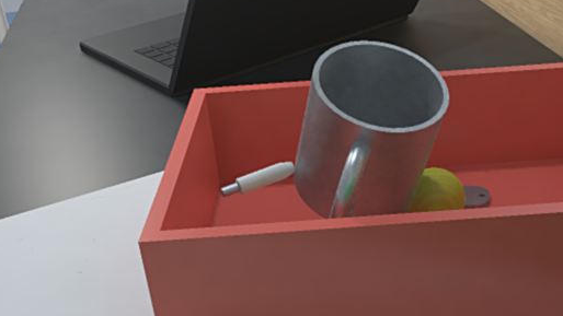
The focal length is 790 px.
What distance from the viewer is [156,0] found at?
109.2 centimetres

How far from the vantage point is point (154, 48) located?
2.846 ft

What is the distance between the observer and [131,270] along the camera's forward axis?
509 millimetres

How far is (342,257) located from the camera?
1.295ft

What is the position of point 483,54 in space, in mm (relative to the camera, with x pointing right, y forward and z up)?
(205, 794, 106)

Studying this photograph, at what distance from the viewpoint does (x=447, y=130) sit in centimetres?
56.9

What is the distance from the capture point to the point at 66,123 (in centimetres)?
73.7

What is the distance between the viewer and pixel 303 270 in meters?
0.399

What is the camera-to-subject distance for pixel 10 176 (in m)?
0.649

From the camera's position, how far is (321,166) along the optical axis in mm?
443
